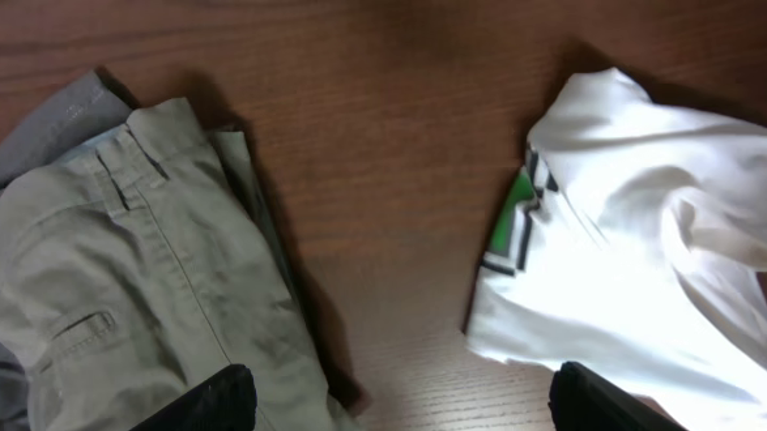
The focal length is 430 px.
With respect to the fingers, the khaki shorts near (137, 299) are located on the left.
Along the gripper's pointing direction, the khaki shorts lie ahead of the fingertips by 0.153 metres.
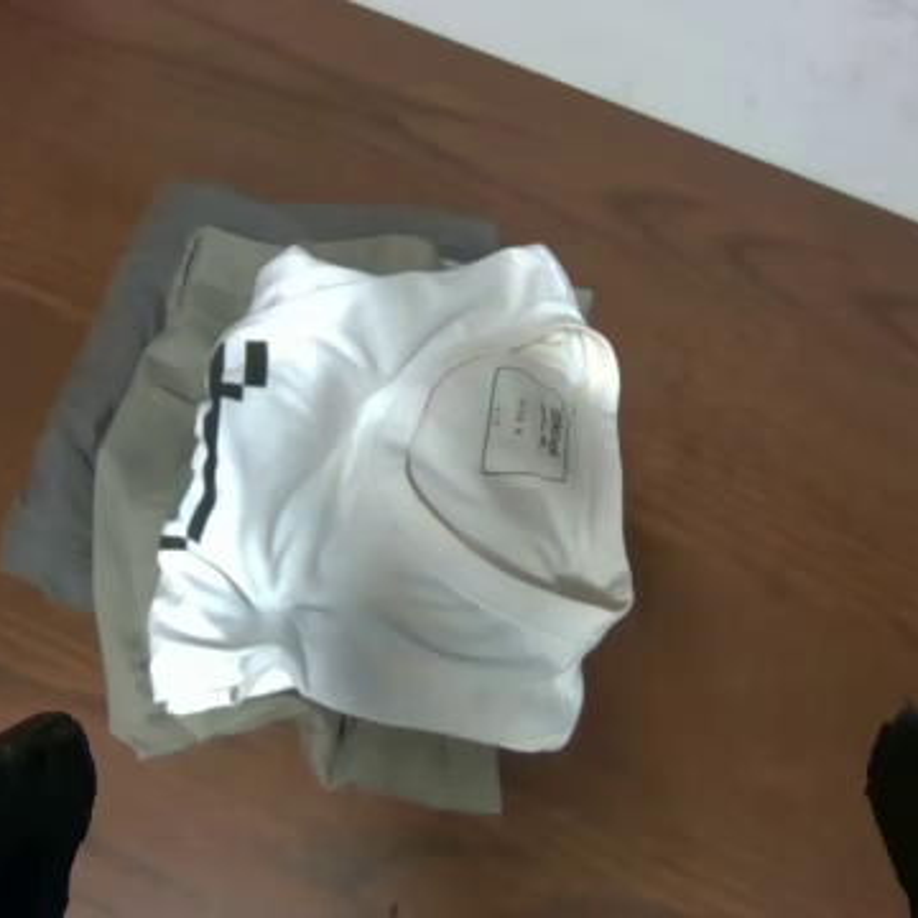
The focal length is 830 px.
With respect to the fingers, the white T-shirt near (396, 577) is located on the left.
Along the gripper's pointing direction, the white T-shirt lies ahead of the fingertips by 0.230 metres.
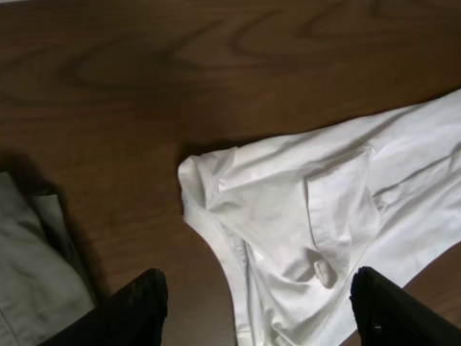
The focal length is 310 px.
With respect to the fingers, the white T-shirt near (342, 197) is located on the right.
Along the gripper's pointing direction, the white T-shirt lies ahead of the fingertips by 0.260 metres.
